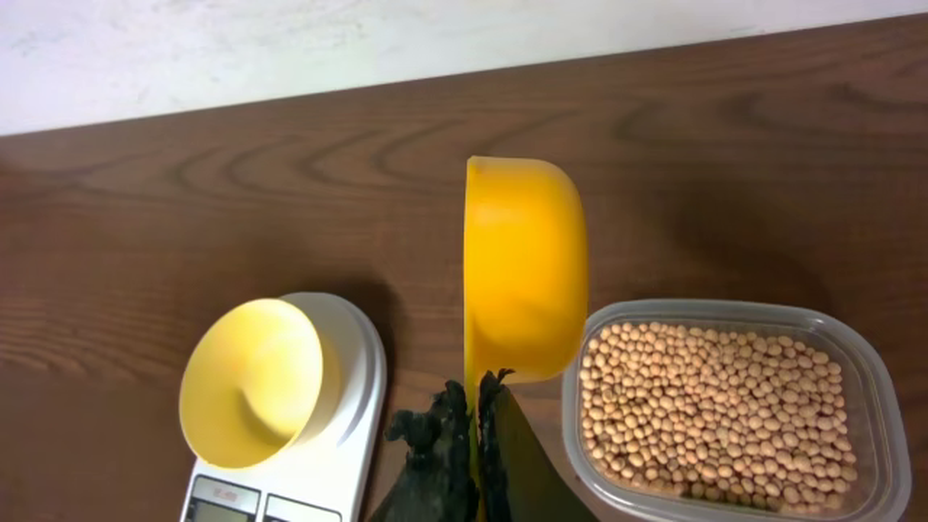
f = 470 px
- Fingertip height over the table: 10.5 inches
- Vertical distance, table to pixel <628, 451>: 2.4 inches
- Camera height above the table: 14.3 inches
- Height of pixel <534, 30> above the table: 1.6 inches
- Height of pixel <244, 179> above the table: 0.0 inches
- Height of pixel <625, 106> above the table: 0.0 inches
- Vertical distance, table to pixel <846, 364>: 2.5 inches
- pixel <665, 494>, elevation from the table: 2.5 inches
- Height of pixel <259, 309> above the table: 3.3 inches
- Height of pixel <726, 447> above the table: 2.0 inches
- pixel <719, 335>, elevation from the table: 2.3 inches
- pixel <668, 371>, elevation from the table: 2.1 inches
